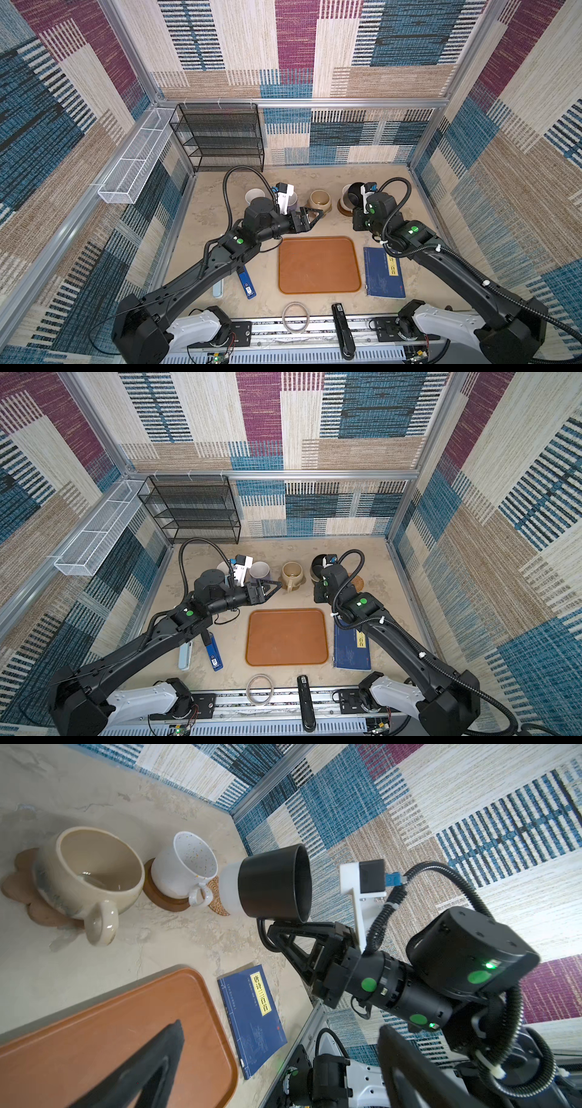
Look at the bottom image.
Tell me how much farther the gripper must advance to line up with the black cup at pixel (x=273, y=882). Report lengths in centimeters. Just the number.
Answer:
15.2
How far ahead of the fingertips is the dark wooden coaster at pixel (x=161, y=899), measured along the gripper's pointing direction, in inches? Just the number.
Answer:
11.7
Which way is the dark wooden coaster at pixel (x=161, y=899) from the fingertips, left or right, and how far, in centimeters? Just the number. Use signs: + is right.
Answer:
-21.6
